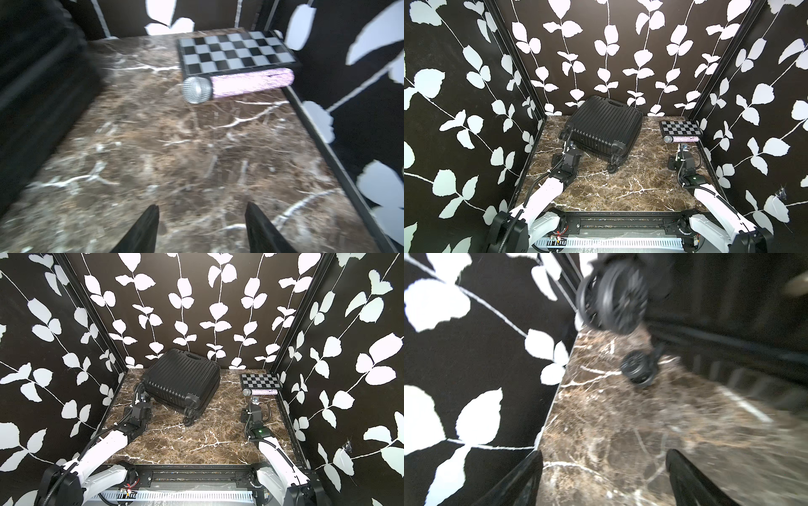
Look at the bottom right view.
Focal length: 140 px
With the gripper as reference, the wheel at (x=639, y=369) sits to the right.
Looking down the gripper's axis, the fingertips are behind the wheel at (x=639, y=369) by 14.5 cm.
